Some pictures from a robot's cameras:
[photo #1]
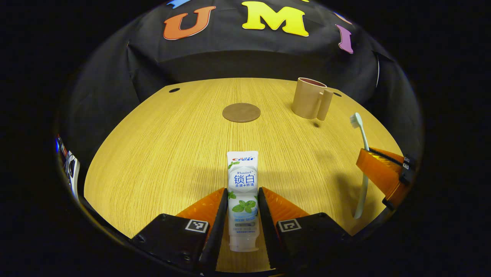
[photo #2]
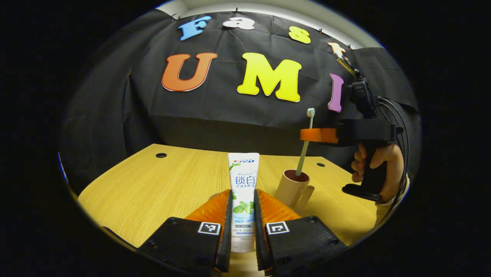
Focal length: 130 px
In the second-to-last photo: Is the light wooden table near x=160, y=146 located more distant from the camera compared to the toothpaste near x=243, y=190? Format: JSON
{"result": true}
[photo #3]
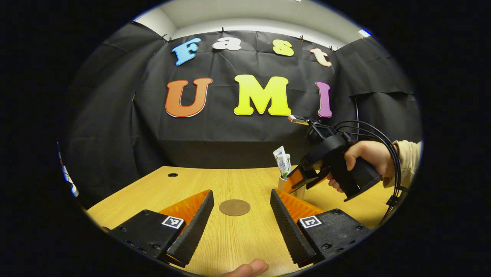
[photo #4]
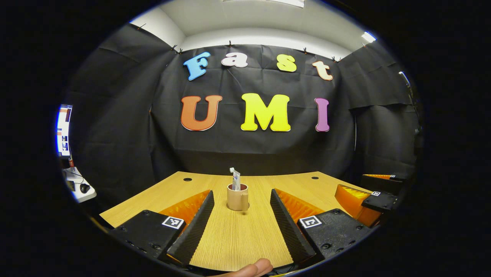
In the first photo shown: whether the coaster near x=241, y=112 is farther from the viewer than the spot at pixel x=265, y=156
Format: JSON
{"result": true}
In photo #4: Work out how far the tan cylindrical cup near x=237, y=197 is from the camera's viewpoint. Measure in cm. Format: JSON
{"result_cm": 35.8}
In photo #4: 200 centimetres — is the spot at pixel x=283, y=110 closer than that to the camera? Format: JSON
{"result": true}
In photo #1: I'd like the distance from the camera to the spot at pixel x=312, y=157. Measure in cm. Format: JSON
{"result_cm": 18.0}
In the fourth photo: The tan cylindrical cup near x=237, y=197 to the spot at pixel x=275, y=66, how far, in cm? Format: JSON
{"result_cm": 106.3}
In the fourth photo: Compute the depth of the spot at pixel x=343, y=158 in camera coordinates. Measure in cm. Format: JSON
{"result_cm": 77.3}
